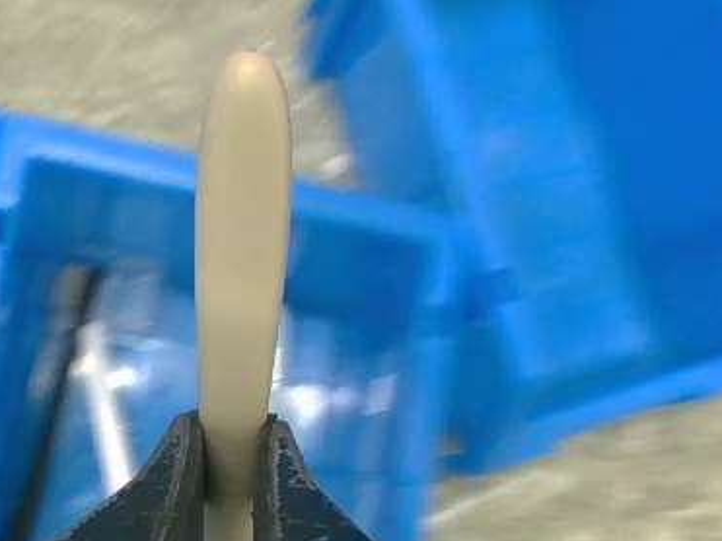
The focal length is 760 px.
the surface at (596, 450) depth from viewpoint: 38.3cm
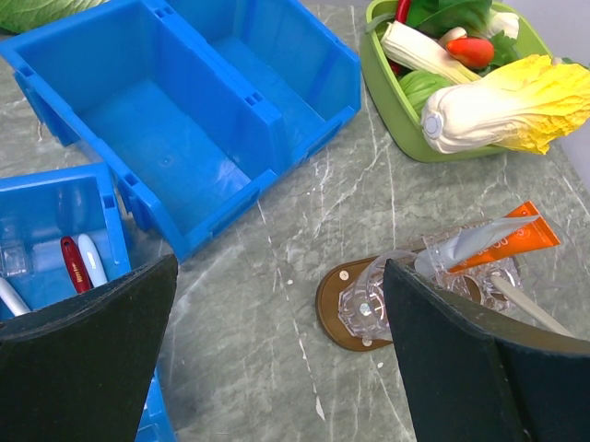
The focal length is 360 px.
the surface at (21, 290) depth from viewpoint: 34.0cm
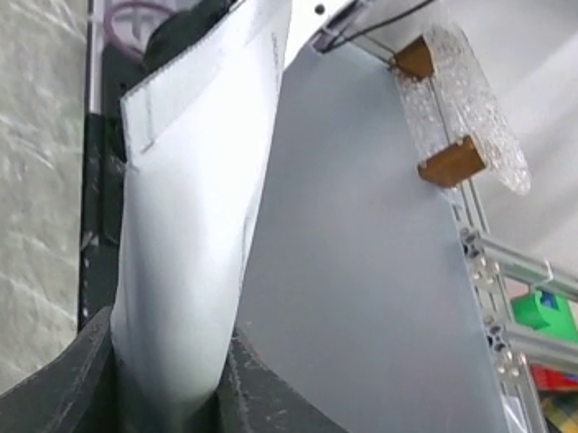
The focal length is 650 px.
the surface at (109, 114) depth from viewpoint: 52.0cm
